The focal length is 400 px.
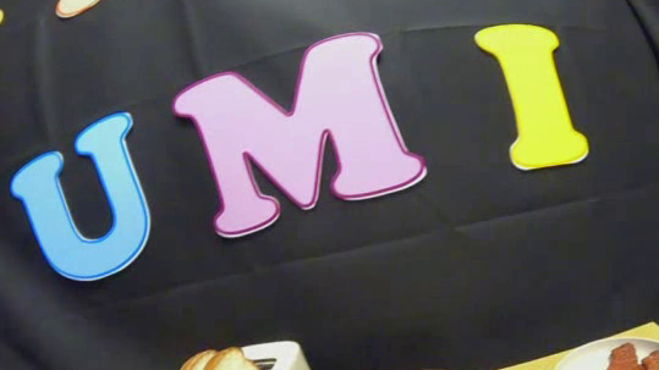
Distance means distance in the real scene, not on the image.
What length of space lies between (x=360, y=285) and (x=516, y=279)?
0.885 ft

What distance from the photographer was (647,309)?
0.583 meters

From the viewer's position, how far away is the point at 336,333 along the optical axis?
0.601 meters

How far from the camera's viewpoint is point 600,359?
0.400 metres

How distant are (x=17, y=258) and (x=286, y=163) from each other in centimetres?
61.2

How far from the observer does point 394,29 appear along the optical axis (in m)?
0.606

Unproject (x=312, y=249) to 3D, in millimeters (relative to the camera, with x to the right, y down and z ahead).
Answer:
(-27, 114, 605)

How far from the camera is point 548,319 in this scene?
1.934 ft

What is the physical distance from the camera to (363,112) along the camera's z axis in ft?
1.979

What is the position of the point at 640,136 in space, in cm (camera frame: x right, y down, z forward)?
(59.2, -15.9, 58.6)

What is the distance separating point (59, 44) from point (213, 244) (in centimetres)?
60.7

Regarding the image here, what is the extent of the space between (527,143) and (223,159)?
491 millimetres

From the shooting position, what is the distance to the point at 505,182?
0.595 meters

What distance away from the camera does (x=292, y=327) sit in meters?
0.604

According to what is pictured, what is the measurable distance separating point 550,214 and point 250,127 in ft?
1.695

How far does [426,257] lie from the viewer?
59.8 centimetres

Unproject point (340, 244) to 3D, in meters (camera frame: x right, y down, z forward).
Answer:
(0.017, 0.105, 0.603)

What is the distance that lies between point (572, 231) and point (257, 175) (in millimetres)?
544
